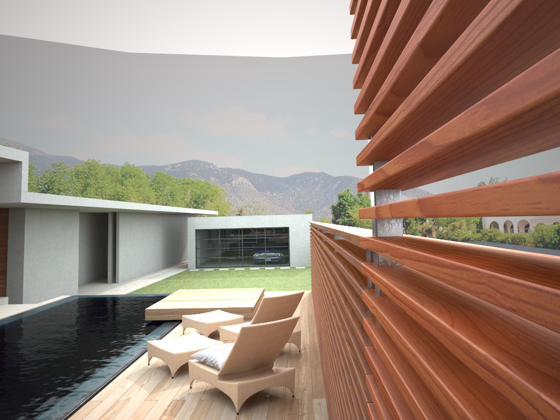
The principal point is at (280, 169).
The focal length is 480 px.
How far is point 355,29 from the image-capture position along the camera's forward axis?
1540mm

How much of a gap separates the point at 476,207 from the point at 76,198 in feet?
46.7

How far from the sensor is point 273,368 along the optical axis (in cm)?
513

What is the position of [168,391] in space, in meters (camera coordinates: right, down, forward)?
(-1.20, 2.39, 5.20)

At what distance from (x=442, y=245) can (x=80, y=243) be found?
2117cm

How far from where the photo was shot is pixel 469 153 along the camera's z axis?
0.66m

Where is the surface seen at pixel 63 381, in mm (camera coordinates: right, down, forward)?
(-2530, 2480, 5639)

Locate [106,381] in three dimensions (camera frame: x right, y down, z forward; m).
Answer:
(-2.01, 2.46, 5.60)

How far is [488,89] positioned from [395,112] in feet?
0.86

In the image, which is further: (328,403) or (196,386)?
(196,386)

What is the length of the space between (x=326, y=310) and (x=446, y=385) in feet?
11.5

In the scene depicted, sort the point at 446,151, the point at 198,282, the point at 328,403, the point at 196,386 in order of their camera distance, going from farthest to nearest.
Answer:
the point at 198,282
the point at 196,386
the point at 328,403
the point at 446,151

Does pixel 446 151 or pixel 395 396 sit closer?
pixel 446 151

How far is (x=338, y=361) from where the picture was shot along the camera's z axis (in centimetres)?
283

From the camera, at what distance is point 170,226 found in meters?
28.4

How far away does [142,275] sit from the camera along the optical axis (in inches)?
907

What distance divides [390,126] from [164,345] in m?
5.81

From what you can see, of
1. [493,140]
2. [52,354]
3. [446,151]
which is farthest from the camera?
[52,354]

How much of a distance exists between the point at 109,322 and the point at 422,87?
9396 mm

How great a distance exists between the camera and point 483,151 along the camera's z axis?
2.12 ft

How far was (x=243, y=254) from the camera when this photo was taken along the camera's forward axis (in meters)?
26.2

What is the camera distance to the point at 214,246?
2631 centimetres

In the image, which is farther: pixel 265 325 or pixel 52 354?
pixel 52 354
